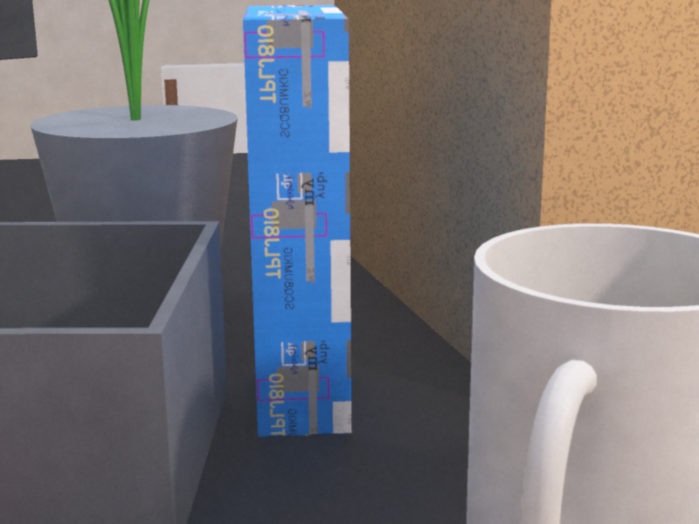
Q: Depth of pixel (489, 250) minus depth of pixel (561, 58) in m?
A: -0.087 metres
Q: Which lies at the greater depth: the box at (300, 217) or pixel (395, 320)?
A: Pixel (395, 320)
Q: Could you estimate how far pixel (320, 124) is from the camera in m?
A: 0.408 metres
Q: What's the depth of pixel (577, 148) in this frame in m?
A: 0.434 metres
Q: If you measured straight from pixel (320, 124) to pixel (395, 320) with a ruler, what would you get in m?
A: 0.203 metres
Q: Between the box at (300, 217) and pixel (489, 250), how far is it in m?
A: 0.109 metres
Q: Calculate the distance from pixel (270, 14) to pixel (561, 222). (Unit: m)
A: 0.152 metres
